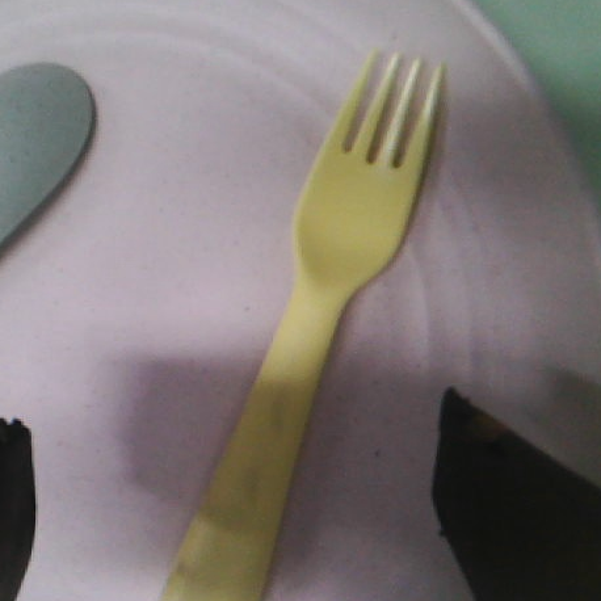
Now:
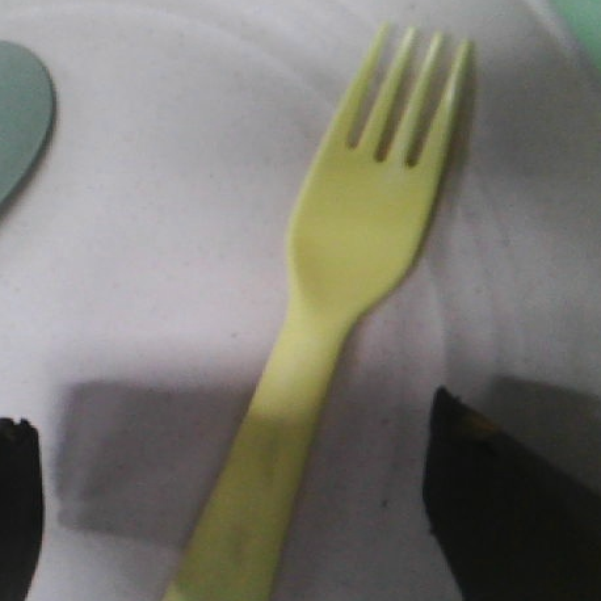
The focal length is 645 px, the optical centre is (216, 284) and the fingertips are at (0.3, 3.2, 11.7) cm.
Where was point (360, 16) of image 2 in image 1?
[352, 44]
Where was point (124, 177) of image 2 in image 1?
[152, 176]
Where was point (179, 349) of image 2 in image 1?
[200, 321]
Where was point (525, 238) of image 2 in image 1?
[492, 227]
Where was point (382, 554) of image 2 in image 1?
[375, 497]
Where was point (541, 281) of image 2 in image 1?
[505, 263]
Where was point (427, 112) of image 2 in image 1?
[409, 122]
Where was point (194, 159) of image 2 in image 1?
[213, 161]
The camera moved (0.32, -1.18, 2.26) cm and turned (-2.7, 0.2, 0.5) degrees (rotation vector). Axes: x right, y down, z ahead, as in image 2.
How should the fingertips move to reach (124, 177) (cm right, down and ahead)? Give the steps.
Same point in image 1: (152, 176)
Lens distortion: small
With the camera's turn undone = (152, 176) rotated by (2.7, -0.2, -0.5) degrees = (148, 145)
Disparity in y = 145 - 177 = -32 px
Pixels from centre = 145 - 284 = -139 px
Depth = (focal length · move down - pixels from centre · move ahead) / disparity = (645 · (-1.18) - (-139) · 2.26) / (-32) = (-761.1 - (-314.14)) / (-32) = -446.96 / (-32) = 14.0 cm
Right of the camera = (x - centre x) · depth / focal length = (124 - 216) · 14.0 / 645 = -2.0 cm
Down from the camera = (y - centre y) · depth / focal length = (177 - 284) · 14.0 / 645 = -2.3 cm
Offset = (right, down, depth) - fingertips = (-2.0, -2.3, 14.0) - (0.3, 3.2, 11.7) = (-2.3, -5.5, 2.3) cm
Between the fingers? no
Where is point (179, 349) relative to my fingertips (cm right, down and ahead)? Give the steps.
Same point in image 1: (200, 321)
Lens distortion: small
With the camera's turn undone = (200, 321) rotated by (2.7, -0.2, -0.5) degrees = (198, 291)
Disparity in y = 291 - 349 = -58 px
Pixels from centre = 291 - 284 = 7 px
Depth = (focal length · move down - pixels from centre · move ahead) / disparity = (645 · (-1.18) - 7 · 2.26) / (-58) = (-761.1 - 15.82) / (-58) = -776.92 / (-58) = 13.4 cm
Right of the camera = (x - centre x) · depth / focal length = (179 - 216) · 13.4 / 645 = -0.8 cm
Down from the camera = (y - centre y) · depth / focal length = (349 - 284) · 13.4 / 645 = 1.4 cm
Offset = (right, down, depth) - fingertips = (-0.8, 1.4, 13.4) - (0.3, 3.2, 11.7) = (-1.1, -1.8, 1.7) cm
Between the fingers? no
